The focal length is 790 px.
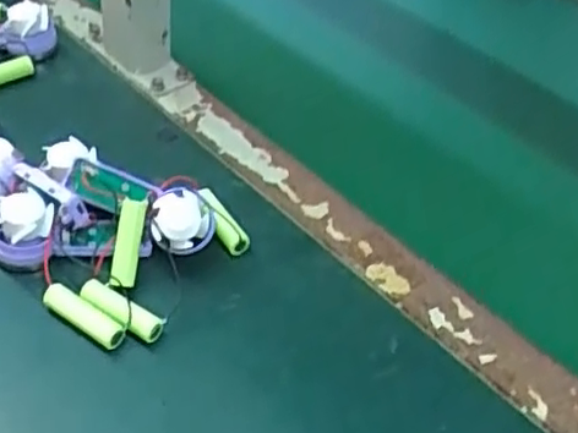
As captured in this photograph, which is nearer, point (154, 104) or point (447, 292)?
point (447, 292)

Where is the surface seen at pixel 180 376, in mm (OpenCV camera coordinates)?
(-58, 85, 419)

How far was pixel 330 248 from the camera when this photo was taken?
0.503 meters

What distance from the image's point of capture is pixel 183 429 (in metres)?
0.395

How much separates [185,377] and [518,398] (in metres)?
0.181

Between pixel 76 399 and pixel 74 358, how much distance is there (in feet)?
0.087

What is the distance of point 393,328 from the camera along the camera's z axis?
0.458m

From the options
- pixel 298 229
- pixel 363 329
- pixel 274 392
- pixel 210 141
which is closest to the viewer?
pixel 274 392

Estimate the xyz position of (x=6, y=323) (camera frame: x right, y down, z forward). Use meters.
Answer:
(-0.159, 0.061, 0.441)

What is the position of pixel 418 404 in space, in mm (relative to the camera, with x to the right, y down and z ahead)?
(68, 99, 417)

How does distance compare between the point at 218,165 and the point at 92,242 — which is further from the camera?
the point at 218,165

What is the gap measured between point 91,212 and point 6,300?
0.071 m

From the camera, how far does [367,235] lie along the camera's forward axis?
506 millimetres

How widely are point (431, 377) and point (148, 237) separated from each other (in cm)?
18.3

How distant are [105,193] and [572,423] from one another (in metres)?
0.290

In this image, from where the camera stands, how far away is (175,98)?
0.597m

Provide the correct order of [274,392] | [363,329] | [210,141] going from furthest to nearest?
[210,141] → [363,329] → [274,392]

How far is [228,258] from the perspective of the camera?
483mm

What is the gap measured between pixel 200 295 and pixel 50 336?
0.088 metres

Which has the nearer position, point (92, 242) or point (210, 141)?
point (92, 242)

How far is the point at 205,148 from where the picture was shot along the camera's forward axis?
0.558 metres

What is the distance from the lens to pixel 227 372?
0.419 meters

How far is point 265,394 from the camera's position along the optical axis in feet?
1.338
